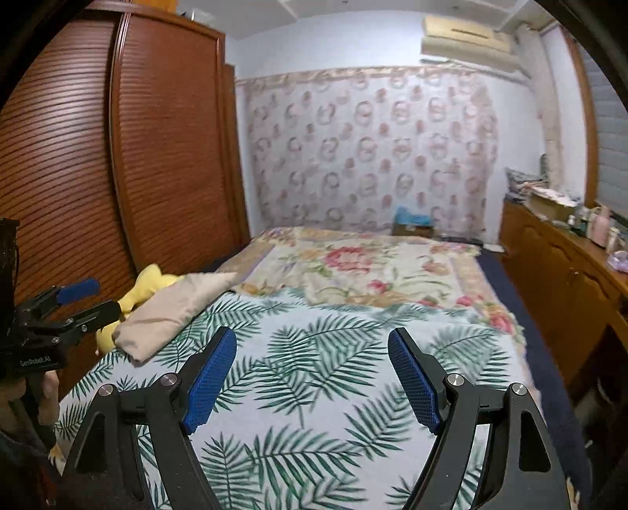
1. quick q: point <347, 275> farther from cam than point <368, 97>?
no
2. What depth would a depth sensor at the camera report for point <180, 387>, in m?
That's 0.07m.
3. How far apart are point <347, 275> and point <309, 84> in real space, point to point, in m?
Straight line: 1.67m.
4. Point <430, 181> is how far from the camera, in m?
Its depth is about 1.73m.
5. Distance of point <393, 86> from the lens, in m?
The camera is 1.47m from point <393, 86>.
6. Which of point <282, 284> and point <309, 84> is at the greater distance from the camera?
Point <309, 84> lies farther out.
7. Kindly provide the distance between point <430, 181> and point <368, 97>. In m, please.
Around 0.84m.
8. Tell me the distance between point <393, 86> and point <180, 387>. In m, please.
Around 2.13m.
